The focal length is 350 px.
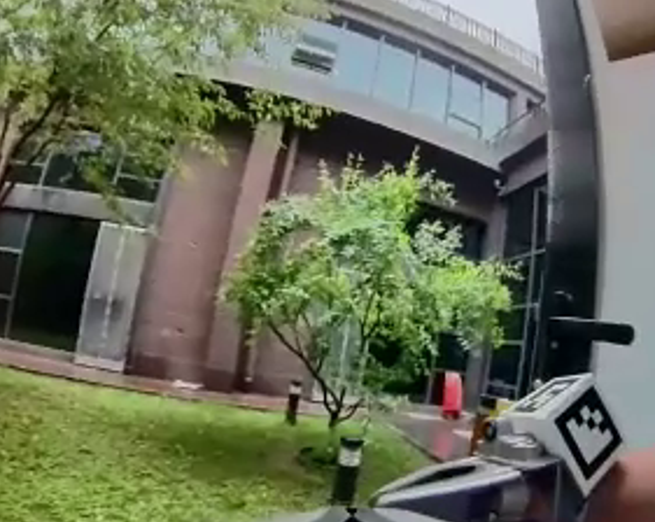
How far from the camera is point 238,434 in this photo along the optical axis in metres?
3.23

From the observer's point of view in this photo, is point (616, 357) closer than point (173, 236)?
Yes

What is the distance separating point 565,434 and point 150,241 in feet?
22.30

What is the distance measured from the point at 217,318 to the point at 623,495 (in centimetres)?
613.6

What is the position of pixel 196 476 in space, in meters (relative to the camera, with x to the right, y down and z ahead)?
(-0.936, 1.451, 2.052)

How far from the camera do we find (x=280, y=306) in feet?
9.37

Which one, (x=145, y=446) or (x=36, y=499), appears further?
(x=145, y=446)

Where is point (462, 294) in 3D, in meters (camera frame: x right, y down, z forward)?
(1.123, 0.254, 2.810)

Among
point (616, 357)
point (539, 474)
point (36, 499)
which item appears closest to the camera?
point (539, 474)

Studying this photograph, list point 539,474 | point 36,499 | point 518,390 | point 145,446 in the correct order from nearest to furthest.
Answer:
point 539,474 → point 36,499 → point 145,446 → point 518,390

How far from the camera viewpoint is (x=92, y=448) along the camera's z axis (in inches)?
83.16

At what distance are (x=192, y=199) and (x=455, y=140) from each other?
5.21 metres

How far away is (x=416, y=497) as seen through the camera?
0.19 m

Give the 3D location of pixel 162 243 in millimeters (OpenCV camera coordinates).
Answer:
(-2944, -391, 6115)

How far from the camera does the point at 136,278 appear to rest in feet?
19.35

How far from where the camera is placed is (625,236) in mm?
400

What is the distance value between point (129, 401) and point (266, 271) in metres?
2.48

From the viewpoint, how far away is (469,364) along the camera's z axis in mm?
6355

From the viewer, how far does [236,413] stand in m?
4.14

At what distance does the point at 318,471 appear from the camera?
2.51 meters

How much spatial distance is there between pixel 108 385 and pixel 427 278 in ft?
14.46

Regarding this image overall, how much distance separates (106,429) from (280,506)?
1.84m
